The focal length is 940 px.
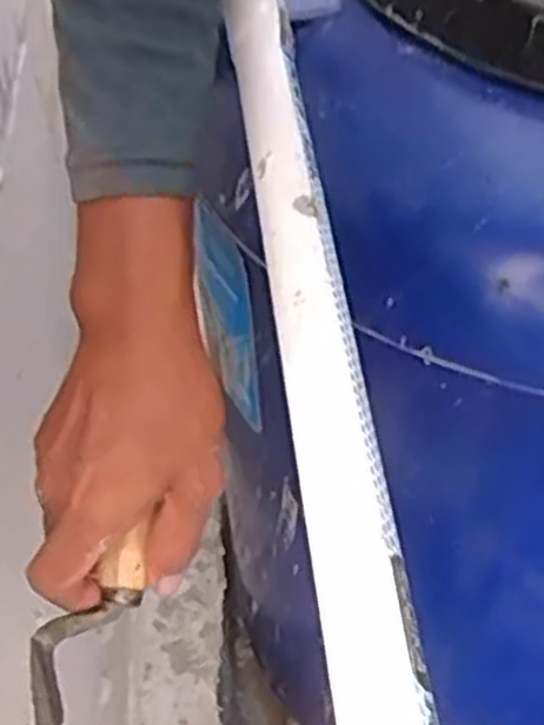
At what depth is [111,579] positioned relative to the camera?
0.447 m

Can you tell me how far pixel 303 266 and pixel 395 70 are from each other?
0.298 meters

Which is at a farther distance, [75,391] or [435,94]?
[435,94]

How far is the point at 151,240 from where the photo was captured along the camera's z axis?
0.419 m

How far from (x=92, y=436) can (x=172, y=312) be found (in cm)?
6.4

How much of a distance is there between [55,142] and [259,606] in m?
0.514

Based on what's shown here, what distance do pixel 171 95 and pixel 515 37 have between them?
22.7cm

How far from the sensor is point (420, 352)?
0.561 meters

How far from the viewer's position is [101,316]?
426 mm

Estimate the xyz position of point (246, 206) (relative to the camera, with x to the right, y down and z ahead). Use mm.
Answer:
(-14, -96, 633)

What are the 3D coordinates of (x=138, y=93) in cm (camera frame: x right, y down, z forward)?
(-5.3, -10.6, 41.6)

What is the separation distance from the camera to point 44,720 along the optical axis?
1.426 feet

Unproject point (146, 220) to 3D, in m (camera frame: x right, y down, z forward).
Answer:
(-0.051, -0.056, 0.416)

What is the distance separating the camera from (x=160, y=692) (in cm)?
99.1

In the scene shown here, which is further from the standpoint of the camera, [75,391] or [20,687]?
[20,687]

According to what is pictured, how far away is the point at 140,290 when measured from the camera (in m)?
0.420

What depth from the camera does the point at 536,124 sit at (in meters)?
0.549

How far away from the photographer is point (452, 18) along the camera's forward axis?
0.566 meters

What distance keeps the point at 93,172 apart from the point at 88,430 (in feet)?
0.345

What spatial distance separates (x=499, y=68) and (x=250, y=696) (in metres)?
0.944
